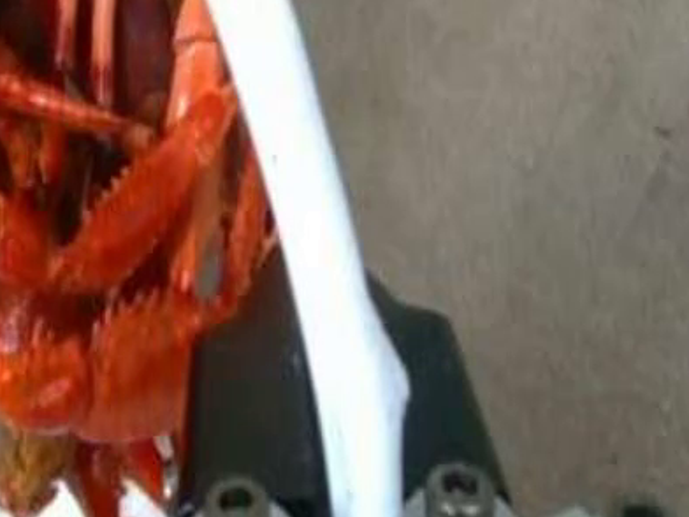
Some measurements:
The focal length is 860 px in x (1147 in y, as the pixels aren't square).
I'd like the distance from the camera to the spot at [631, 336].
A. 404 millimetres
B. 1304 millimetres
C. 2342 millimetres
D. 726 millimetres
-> D
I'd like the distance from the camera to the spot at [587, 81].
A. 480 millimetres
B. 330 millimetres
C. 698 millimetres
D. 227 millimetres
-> C
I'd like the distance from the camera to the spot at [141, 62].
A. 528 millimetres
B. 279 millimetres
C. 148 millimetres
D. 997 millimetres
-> C
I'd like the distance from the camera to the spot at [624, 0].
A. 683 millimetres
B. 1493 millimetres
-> A
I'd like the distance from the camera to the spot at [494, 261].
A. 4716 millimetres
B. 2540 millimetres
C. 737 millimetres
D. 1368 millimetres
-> C
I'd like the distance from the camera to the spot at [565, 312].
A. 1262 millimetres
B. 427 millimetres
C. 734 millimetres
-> C
